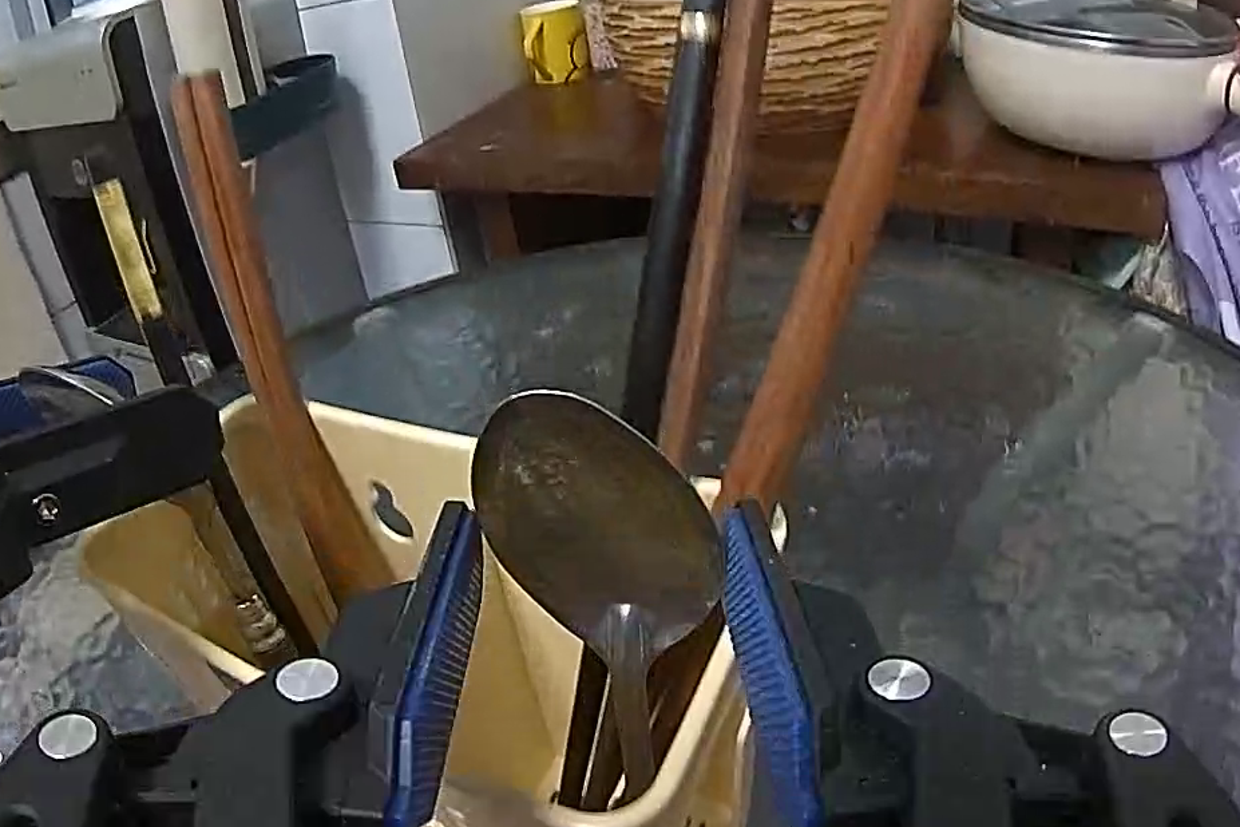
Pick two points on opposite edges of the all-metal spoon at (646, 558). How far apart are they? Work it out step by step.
Real size ≈ 3.0 cm
Edge pixels: (546, 611), (714, 524)
Apparent size = √((714 − 546)² + (611 − 524)²) = 189 px
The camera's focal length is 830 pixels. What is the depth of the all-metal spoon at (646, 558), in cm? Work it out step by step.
Depth = focal length × real size / apparent size = 830 × 3.0 / 189 = 13.2 cm
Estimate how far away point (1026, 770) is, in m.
0.066
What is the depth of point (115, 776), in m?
0.063
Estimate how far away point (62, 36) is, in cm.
75.8
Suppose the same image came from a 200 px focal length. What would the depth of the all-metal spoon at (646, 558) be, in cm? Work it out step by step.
Depth = focal length × real size / apparent size = 200 × 3.0 / 189 = 3.2 cm
